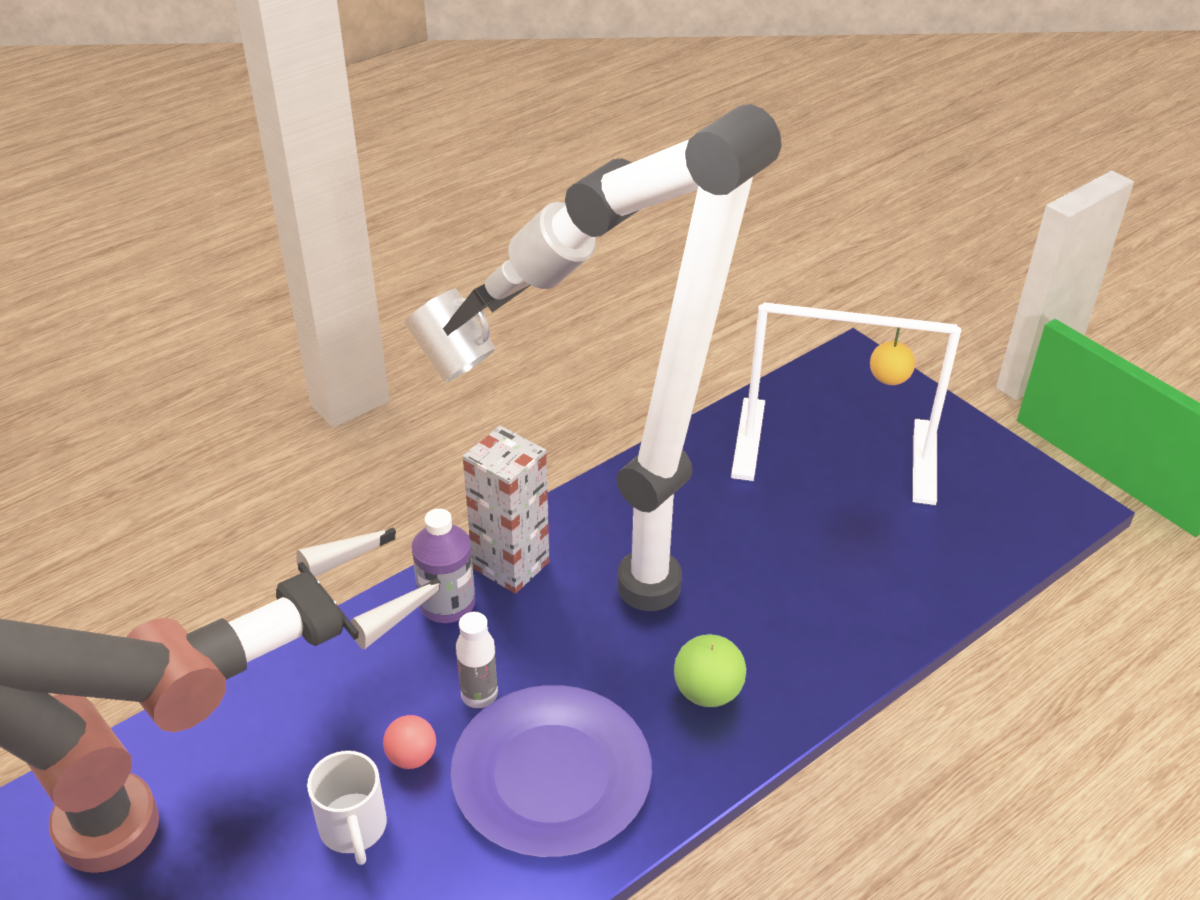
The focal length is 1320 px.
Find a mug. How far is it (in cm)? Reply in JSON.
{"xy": [346, 790], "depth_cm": 141.1}
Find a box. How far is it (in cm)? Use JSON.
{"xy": [507, 508], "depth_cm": 153.5}
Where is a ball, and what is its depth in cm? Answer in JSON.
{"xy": [409, 742], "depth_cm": 141.0}
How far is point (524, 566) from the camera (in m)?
1.62
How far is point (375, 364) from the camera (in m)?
2.87
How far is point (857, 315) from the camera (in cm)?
166.5
